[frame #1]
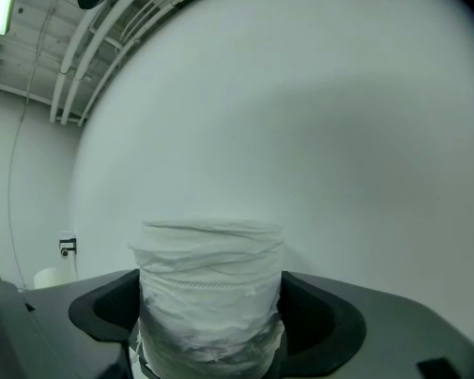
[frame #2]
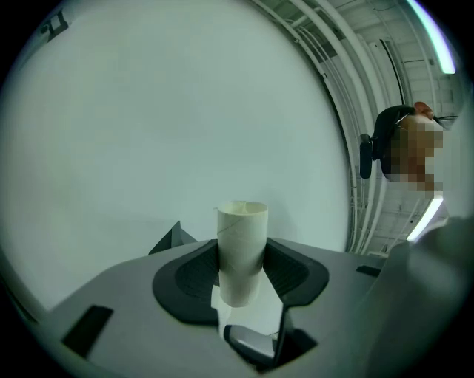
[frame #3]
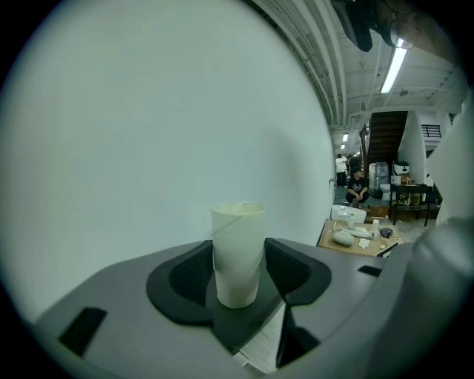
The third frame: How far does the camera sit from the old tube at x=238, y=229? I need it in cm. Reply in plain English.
The camera is 7.7 centimetres from the old tube at x=238, y=229.

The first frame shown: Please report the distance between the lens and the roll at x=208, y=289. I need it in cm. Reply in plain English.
5.7 centimetres or so.

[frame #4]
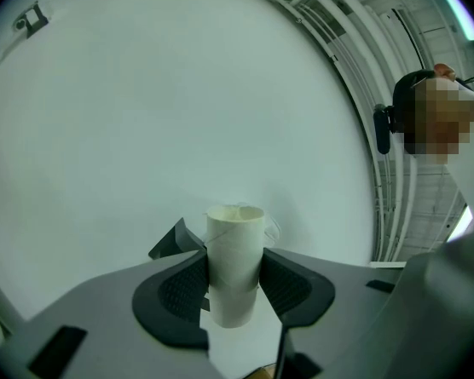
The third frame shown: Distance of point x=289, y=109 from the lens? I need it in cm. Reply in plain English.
The depth is 31.7 centimetres.

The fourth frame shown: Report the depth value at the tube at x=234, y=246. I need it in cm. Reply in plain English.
That's 7.2 centimetres.

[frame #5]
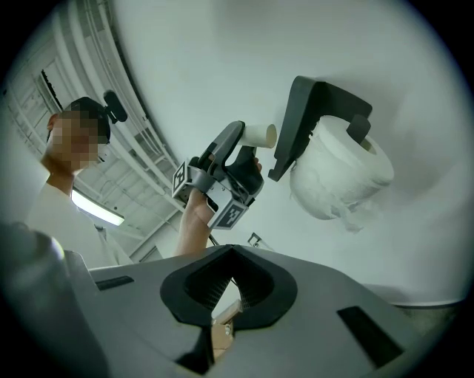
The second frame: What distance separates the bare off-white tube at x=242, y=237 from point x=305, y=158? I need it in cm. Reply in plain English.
Roughly 48.9 centimetres.

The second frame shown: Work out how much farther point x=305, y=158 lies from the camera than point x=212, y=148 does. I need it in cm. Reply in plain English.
I'd say 20.8 centimetres.

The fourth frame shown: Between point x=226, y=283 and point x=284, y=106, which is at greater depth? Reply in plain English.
Point x=284, y=106 is the more distant one.

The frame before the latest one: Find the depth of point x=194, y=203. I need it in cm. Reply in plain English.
It's about 22.9 centimetres away.

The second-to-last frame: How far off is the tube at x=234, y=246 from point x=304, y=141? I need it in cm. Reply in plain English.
44.3 centimetres or so.

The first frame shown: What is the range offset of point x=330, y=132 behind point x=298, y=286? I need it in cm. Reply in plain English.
Around 7.1 centimetres deeper.

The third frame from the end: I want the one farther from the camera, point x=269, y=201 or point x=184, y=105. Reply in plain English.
It would be point x=269, y=201.

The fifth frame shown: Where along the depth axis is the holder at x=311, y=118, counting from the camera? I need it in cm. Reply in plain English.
9.9 centimetres or so.

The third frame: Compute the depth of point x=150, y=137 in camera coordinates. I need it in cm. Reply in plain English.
The depth is 8.5 centimetres.

